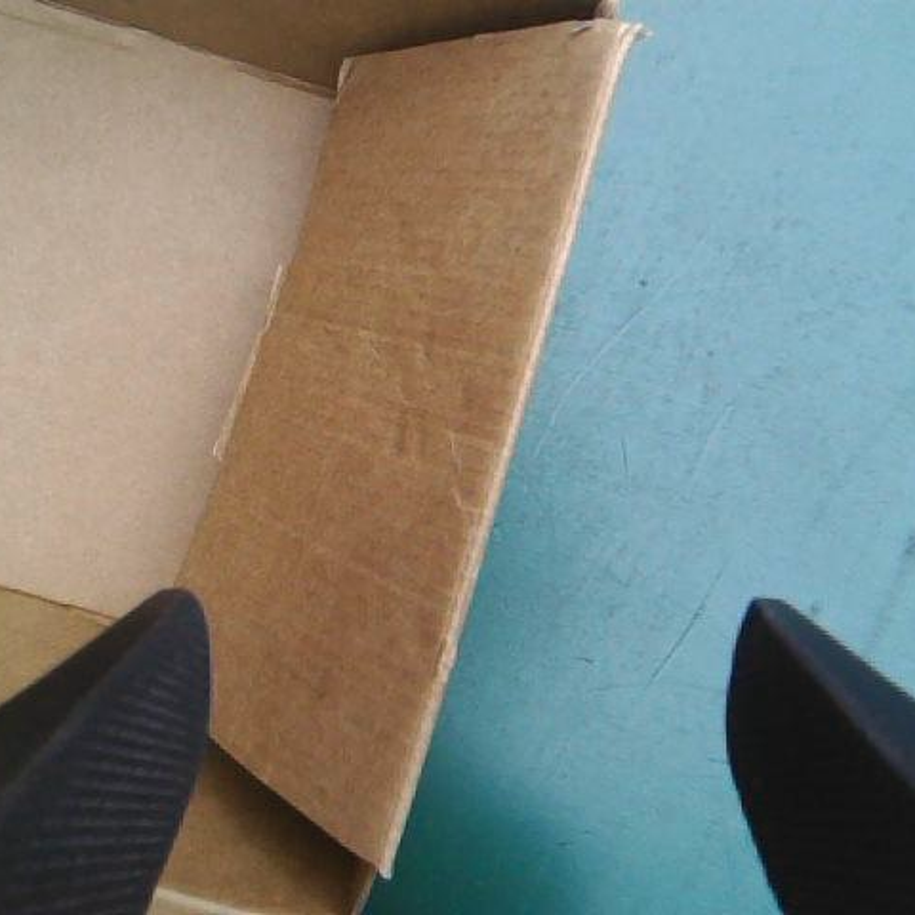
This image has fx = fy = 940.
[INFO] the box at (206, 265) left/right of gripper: left
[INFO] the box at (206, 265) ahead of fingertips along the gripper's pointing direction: 7.3 inches
